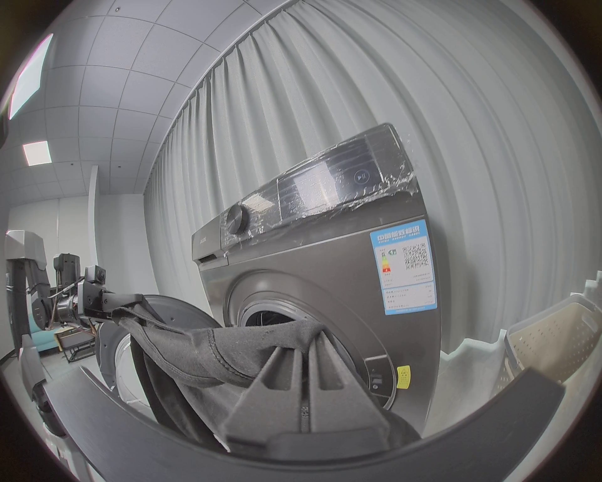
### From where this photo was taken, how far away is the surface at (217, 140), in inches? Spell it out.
Forty-four inches.

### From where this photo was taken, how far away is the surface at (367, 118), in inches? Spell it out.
Twenty-four inches.

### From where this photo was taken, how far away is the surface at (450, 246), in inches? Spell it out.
Twenty inches.

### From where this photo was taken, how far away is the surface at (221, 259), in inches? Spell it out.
Fourteen inches.

